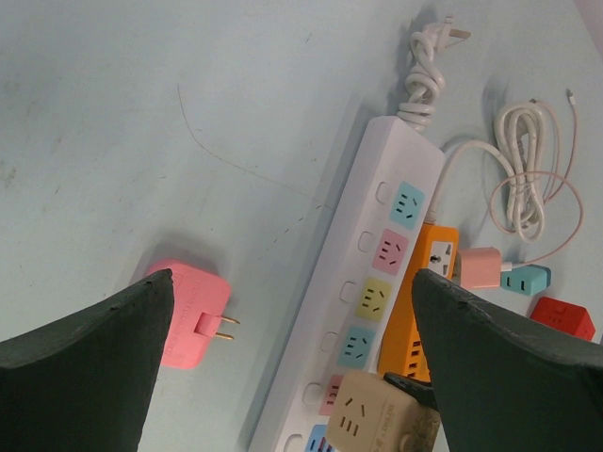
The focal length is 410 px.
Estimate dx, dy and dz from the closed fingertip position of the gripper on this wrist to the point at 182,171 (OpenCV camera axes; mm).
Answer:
(-73, -54, 111)

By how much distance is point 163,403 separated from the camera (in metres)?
0.277

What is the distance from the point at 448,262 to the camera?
0.391 m

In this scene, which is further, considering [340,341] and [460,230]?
[460,230]

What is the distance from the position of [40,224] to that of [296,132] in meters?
0.178

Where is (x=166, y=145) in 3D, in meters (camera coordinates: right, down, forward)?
(-0.085, -0.050, 0.252)

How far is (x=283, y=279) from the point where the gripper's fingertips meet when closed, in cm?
17.2

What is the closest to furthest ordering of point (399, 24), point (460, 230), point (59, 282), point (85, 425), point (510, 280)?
point (85, 425) → point (59, 282) → point (399, 24) → point (460, 230) → point (510, 280)

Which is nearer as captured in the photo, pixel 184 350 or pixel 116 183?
pixel 116 183

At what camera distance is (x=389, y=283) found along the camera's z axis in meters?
0.346

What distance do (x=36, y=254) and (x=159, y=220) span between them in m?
0.070

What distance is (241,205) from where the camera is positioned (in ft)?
0.946

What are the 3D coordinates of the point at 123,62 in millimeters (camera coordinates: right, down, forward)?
(-103, -94, 231)

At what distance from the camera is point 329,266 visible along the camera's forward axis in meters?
0.318

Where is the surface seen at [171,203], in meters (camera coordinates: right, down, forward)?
(-0.084, -0.014, 0.259)

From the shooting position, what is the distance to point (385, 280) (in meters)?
0.342

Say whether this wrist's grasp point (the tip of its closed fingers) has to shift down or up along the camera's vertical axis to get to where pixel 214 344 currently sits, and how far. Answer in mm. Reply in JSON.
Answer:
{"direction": "down", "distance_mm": 66}

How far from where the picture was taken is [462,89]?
41.2 centimetres

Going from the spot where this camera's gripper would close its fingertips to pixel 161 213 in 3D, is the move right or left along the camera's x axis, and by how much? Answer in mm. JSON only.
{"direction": "left", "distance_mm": 86}

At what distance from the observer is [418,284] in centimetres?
14.1

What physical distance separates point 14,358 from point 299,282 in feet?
0.868

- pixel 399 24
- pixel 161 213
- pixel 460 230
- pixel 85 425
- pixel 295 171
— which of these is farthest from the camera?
pixel 460 230

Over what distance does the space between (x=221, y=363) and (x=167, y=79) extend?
200 mm

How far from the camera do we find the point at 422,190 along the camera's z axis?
352 mm

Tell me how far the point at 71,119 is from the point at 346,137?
0.200m

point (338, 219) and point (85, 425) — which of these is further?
point (338, 219)

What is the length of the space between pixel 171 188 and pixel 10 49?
0.107 meters
